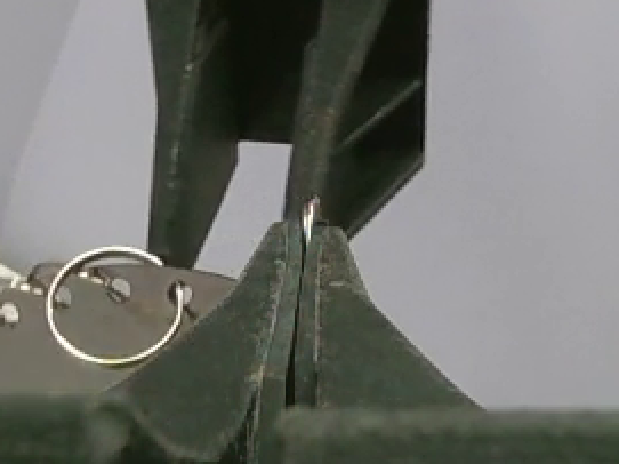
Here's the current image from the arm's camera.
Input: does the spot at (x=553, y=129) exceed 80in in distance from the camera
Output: No
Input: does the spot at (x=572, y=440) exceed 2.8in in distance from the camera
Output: No
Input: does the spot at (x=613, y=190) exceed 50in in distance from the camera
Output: No
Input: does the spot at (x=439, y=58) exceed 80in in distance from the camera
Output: No
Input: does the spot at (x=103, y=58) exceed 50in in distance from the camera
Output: No
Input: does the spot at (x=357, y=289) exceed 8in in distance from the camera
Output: No
